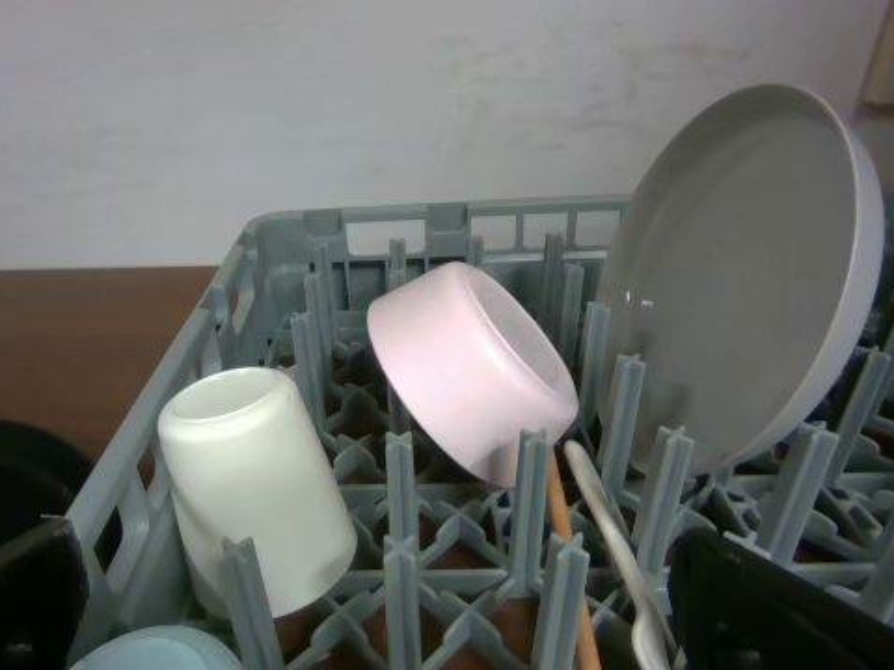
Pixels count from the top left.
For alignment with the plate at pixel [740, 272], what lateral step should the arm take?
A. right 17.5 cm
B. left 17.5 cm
A
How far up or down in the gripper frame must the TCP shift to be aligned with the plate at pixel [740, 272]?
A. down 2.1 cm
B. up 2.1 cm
A
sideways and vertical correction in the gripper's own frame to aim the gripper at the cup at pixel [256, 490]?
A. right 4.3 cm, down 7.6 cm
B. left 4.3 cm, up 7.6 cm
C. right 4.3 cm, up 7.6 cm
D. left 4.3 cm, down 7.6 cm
D
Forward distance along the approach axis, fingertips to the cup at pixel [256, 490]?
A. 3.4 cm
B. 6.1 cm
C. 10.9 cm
C
